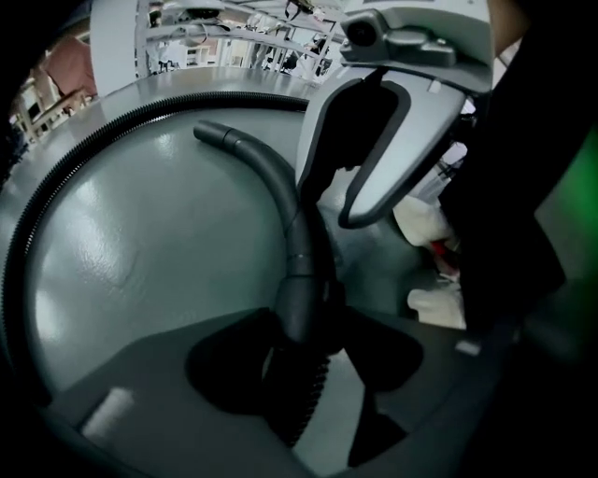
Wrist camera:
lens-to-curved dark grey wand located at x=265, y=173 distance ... 129 millimetres
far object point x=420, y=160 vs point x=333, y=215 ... Point x=333, y=215
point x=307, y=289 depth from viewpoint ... 83 millimetres
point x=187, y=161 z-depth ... 139 millimetres
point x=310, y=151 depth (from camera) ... 89 millimetres
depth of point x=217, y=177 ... 145 millimetres
